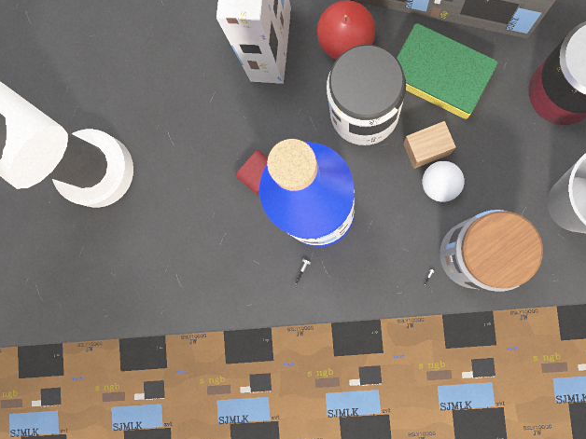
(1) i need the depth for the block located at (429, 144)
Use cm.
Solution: 63.3 cm or so.
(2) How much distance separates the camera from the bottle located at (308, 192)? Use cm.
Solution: 41.7 cm or so.
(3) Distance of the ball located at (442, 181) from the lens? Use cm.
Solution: 62.5 cm or so.
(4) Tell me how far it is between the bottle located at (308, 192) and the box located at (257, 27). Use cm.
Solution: Roughly 19.7 cm in a straight line.
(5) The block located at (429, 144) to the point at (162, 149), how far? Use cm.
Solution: Close to 29.7 cm.
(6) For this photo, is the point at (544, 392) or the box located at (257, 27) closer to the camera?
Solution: Pretty sure it's the box located at (257, 27).
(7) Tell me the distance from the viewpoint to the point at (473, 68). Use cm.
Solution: Somewhere near 64.6 cm.
